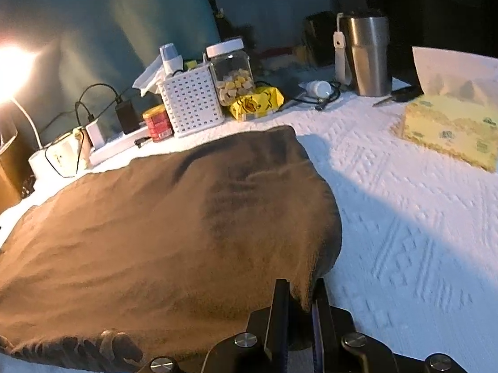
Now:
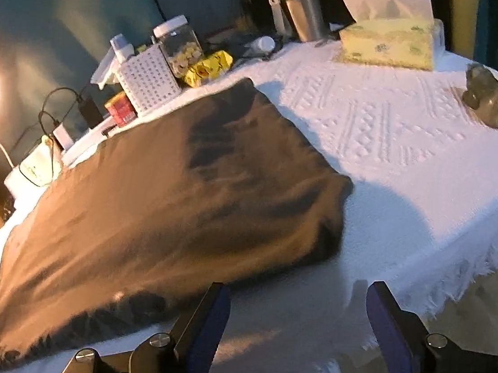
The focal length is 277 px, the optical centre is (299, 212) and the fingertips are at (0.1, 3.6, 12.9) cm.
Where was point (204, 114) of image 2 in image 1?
[239, 160]
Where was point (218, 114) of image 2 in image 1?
[253, 164]
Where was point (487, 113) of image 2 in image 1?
out of view
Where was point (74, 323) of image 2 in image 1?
[65, 343]
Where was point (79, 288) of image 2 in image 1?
[79, 308]
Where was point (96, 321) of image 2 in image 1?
[84, 350]
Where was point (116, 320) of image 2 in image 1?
[100, 356]
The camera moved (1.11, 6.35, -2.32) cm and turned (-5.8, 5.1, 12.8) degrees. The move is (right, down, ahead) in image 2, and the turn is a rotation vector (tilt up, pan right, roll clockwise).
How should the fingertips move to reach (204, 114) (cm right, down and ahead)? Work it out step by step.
Same point in image 1: (239, 160)
Lens distortion: too large to triangulate
Depth by eye ≈ 29.2 cm
Right of the camera ≈ -10.9 cm
Down from the camera ≈ -11.3 cm
From the fingertips = (right, down, depth) - fingertips = (-10.9, -11.3, 29.2) - (0.1, 3.6, 12.9) = (-11.0, -14.9, 16.3) cm
Would the fingertips close on that exact spot? no
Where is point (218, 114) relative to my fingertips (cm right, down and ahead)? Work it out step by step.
Same point in image 1: (253, 164)
Lens distortion: too large to triangulate
Depth by eye ≈ 29.2 cm
Right of the camera ≈ -9.1 cm
Down from the camera ≈ -11.2 cm
From the fingertips = (right, down, depth) - fingertips = (-9.1, -11.2, 29.2) - (0.1, 3.6, 12.9) = (-9.2, -14.8, 16.3) cm
Would the fingertips close on that exact spot? no
